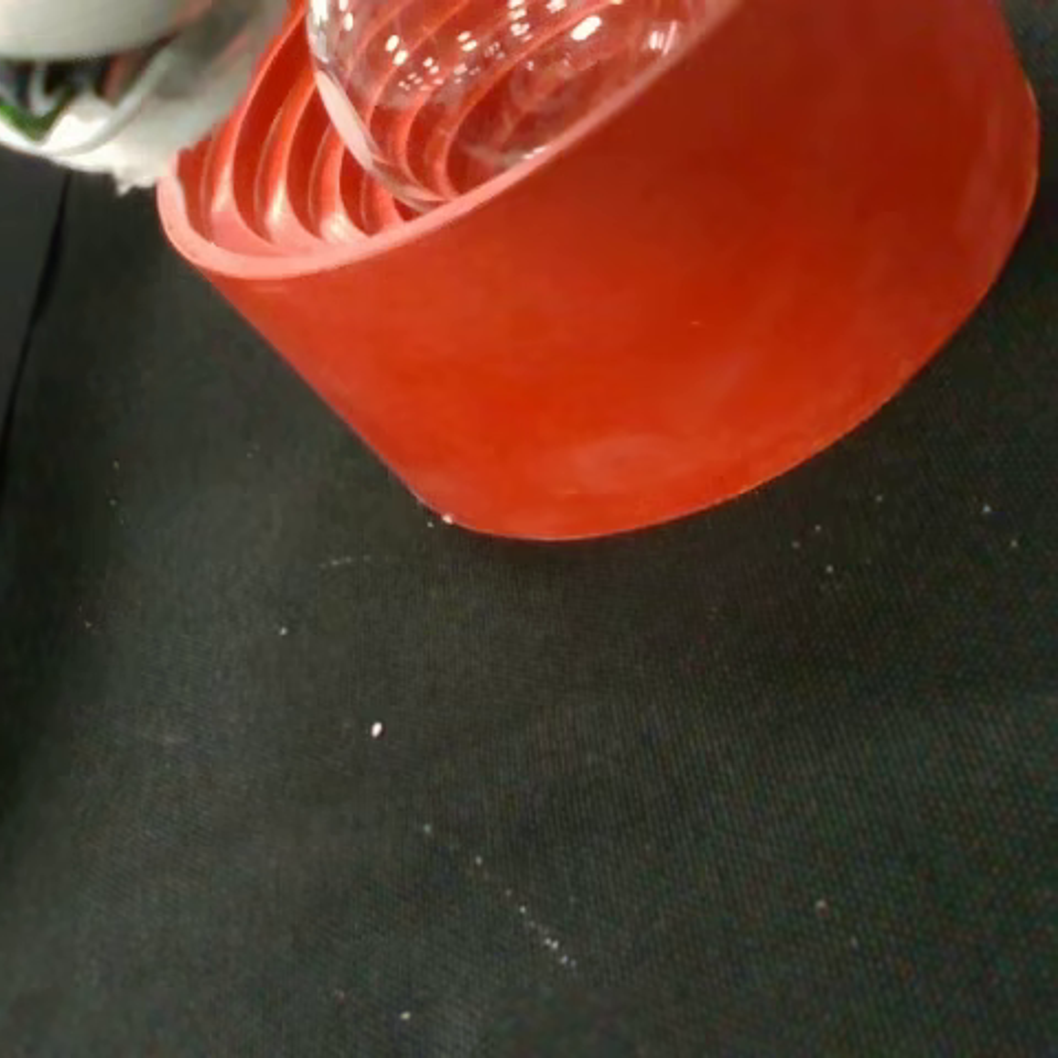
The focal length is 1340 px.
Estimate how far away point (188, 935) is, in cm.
15.9
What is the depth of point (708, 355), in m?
0.14
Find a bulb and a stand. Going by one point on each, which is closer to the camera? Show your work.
Bulb: pixel (497, 78), depth ≈ 15.3 cm
Stand: pixel (640, 307), depth ≈ 13.1 cm
Compare the depths: 13.1 < 15.3
Answer: stand
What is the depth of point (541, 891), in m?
0.13
